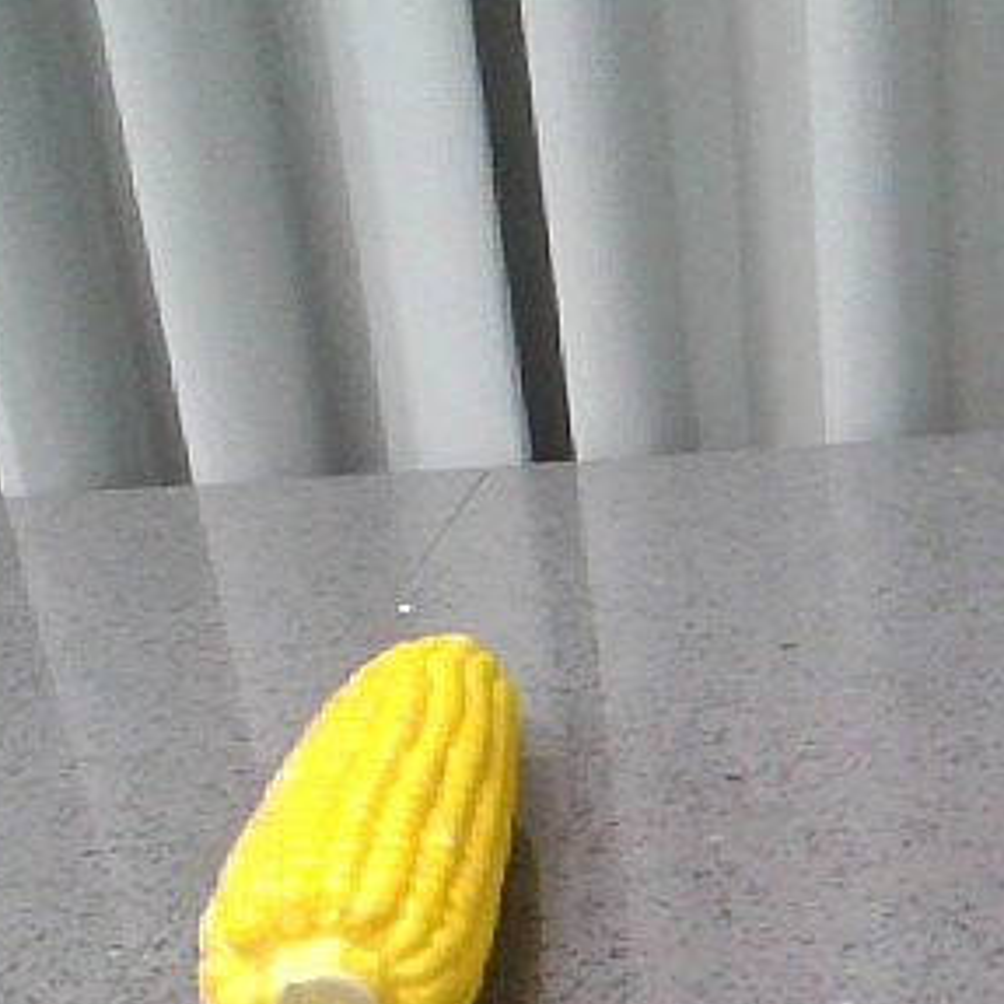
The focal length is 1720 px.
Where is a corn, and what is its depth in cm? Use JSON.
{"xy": [355, 904], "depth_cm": 29.3}
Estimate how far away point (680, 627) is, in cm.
53.9
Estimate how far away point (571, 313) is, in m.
0.753
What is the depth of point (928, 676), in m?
0.483
